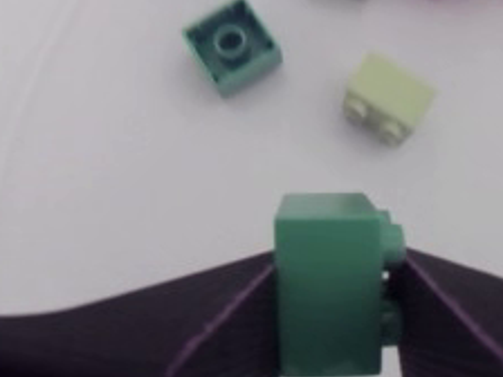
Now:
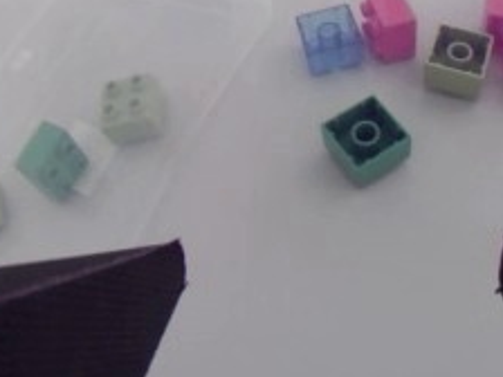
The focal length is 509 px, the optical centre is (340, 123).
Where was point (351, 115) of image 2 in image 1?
[216, 20]
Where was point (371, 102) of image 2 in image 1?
[240, 5]
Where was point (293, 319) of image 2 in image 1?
[158, 244]
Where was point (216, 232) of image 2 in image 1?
[81, 148]
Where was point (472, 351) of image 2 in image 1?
hidden
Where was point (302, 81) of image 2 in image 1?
out of view
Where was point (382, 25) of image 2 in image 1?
out of view
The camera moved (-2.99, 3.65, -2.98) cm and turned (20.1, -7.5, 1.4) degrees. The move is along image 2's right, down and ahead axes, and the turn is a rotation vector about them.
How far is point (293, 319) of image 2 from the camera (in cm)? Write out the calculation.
Match in image 1: (158, 244)
Lens distortion: too large to triangulate
Depth ~ 21.6 cm
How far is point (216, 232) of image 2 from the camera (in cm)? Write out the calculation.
Match in image 1: (81, 148)
Lens distortion: too large to triangulate
Depth ~ 24.2 cm
